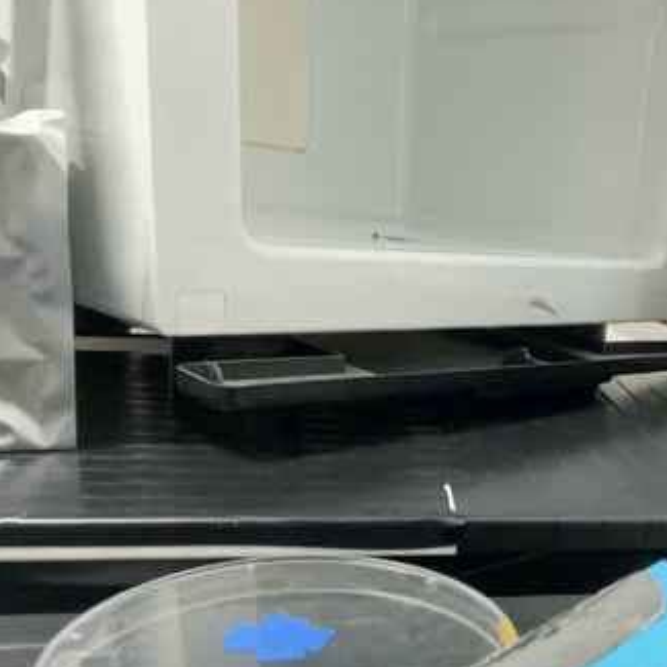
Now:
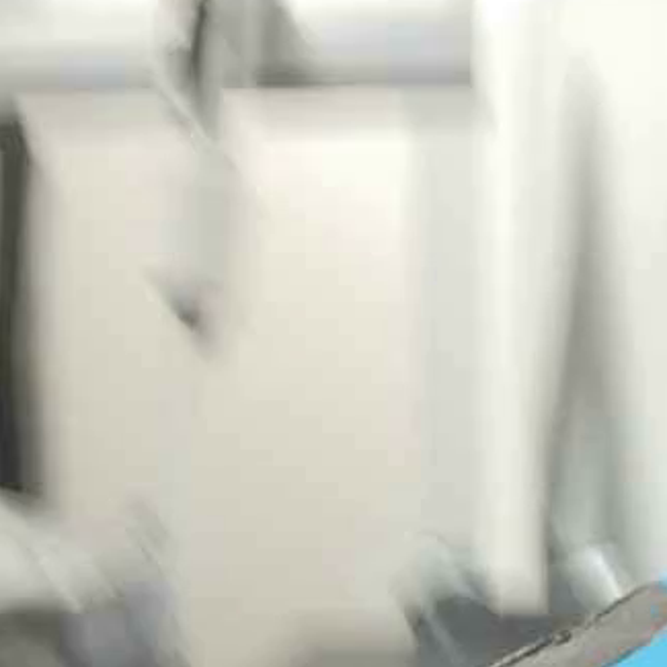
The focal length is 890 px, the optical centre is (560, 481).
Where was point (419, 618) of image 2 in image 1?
out of view
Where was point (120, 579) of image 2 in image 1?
out of view
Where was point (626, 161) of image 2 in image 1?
out of view
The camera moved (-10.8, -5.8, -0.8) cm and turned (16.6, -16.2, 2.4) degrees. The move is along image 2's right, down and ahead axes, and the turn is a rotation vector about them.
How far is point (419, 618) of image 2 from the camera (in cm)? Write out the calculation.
Same point in image 1: out of view, so can't triangulate
Depth: about 35.9 cm
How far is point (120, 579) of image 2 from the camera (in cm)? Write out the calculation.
Same point in image 1: out of view, so can't triangulate
Depth: about 40.9 cm
